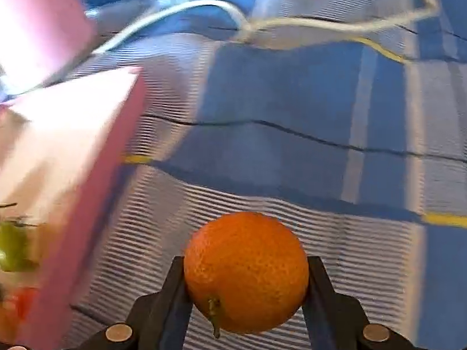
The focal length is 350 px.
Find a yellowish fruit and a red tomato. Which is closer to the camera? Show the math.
Yellowish fruit: pixel (245, 263), depth ~ 9.7 cm
Red tomato: pixel (19, 300), depth ~ 15.3 cm
Compare the depths: 9.7 < 15.3
Closer to the camera: yellowish fruit
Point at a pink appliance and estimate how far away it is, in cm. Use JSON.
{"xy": [23, 14], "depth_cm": 30.0}
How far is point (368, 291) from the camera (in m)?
0.153
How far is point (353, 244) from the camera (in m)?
0.172
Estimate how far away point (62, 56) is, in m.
0.353
